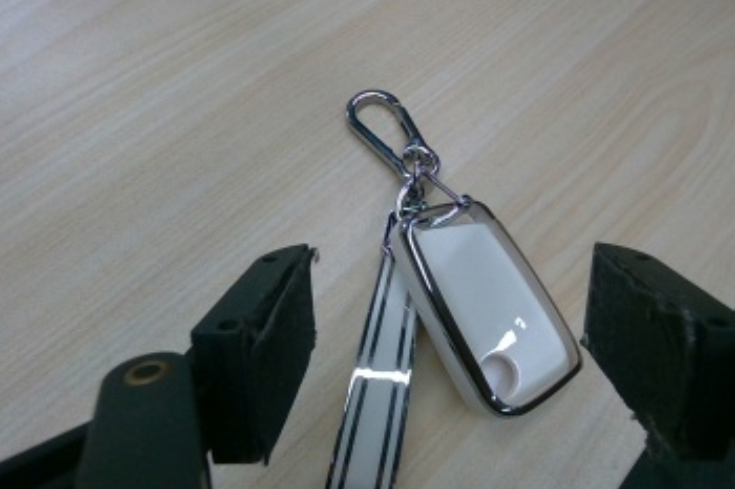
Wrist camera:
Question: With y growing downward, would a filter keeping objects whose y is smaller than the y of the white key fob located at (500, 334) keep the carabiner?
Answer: yes

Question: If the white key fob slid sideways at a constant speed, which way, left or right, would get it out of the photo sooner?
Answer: right

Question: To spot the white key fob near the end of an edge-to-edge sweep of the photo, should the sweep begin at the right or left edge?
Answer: left

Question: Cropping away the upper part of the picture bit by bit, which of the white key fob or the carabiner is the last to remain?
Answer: the white key fob

